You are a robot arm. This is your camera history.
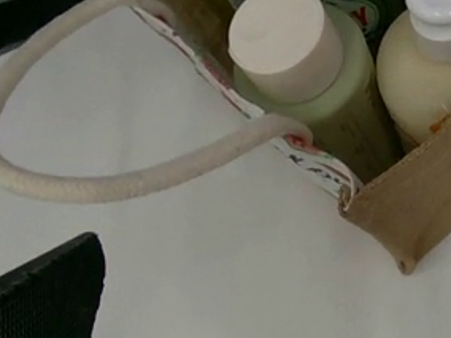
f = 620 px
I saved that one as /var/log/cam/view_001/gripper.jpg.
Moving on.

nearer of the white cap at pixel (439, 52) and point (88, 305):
point (88, 305)
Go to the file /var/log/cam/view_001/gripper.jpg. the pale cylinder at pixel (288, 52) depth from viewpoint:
10.4 inches
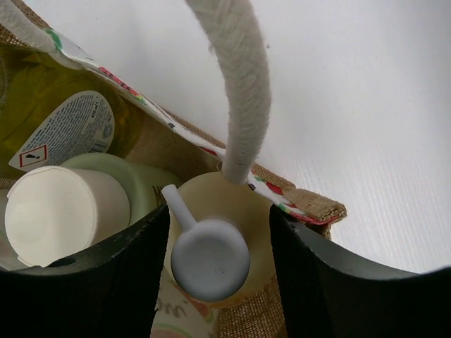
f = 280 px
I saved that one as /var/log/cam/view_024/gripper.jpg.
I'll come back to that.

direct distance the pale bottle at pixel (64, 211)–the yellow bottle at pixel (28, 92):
2.7 inches
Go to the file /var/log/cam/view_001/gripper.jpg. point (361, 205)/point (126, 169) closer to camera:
point (361, 205)
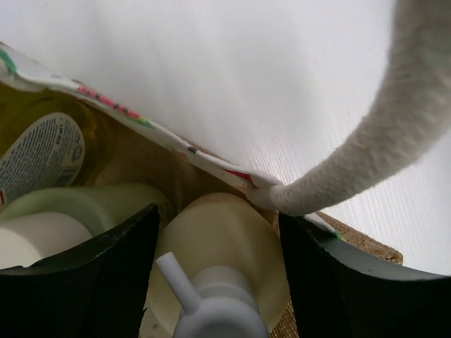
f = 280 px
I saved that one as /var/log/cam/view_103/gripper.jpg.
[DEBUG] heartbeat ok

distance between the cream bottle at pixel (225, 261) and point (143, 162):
5.6 inches
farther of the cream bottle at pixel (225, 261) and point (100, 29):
point (100, 29)
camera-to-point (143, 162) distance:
9.6 inches
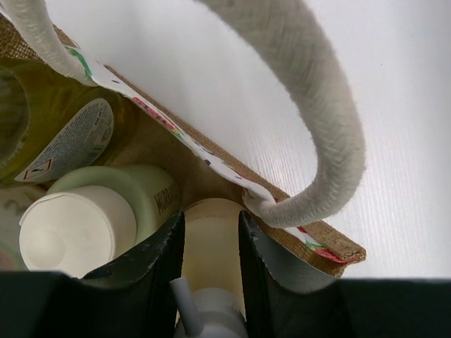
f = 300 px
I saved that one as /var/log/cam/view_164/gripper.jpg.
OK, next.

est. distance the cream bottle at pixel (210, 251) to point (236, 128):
6.6 inches
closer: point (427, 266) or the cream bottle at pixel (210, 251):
the cream bottle at pixel (210, 251)
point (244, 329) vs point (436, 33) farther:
point (436, 33)
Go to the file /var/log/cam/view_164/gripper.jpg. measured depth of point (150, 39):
11.0 inches
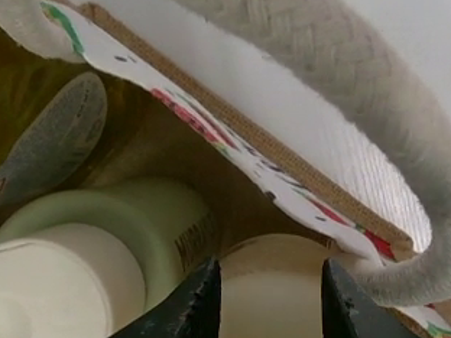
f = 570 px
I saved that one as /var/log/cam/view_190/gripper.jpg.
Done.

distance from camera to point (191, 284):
4.7 inches
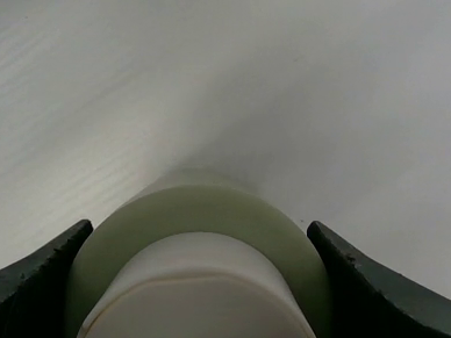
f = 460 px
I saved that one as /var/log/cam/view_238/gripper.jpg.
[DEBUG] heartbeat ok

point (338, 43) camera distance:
9.5 inches
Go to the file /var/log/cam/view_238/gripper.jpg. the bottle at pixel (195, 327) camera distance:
3.1 inches
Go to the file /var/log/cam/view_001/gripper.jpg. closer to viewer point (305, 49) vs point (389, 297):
point (305, 49)
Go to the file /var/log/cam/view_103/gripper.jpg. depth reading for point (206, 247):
5.3 inches
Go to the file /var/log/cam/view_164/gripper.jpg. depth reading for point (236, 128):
11.3 inches
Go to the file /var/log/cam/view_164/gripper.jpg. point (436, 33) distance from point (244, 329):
13.1 inches
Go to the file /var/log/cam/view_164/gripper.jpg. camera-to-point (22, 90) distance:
5.2 inches
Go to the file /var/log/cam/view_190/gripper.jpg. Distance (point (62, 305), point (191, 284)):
2.5 inches
